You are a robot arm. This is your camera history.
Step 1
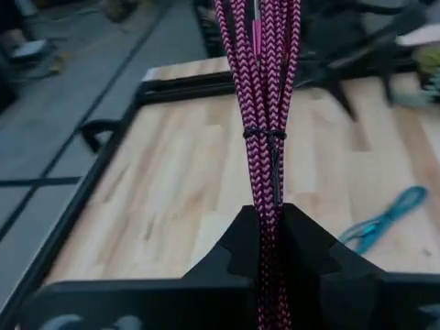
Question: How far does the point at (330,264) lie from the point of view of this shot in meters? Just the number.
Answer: 0.06

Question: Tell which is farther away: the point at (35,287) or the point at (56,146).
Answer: point at (56,146)

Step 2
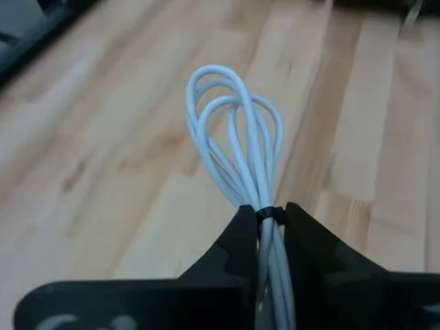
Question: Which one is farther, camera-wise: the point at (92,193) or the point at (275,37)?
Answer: point at (275,37)

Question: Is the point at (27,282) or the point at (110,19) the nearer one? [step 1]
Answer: point at (27,282)

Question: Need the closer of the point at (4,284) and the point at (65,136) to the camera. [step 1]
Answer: point at (4,284)

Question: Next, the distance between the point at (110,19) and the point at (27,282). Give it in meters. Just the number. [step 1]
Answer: 5.14

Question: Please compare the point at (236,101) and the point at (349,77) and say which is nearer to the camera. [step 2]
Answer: point at (236,101)

